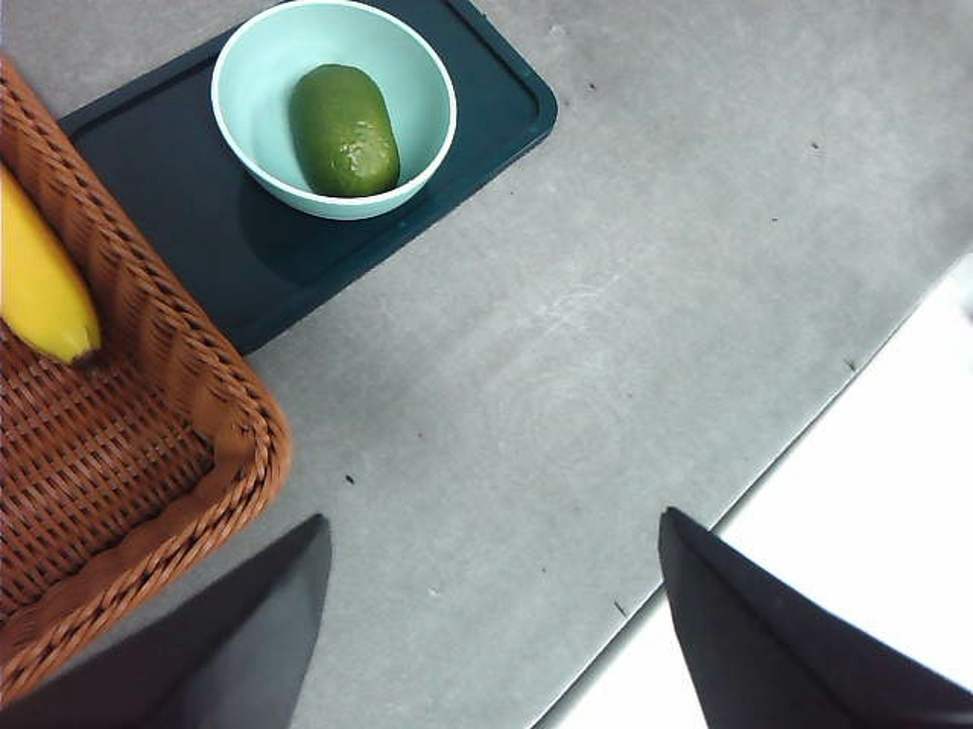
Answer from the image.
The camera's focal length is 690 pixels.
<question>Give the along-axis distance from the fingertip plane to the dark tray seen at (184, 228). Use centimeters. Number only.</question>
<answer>27.3</answer>
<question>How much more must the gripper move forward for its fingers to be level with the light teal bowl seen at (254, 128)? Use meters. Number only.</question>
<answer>0.292</answer>
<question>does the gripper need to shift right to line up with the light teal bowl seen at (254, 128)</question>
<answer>Nope</answer>
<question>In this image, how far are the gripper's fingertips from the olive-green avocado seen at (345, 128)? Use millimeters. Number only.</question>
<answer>298</answer>
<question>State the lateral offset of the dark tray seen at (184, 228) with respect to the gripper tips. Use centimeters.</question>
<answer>left: 17.1</answer>
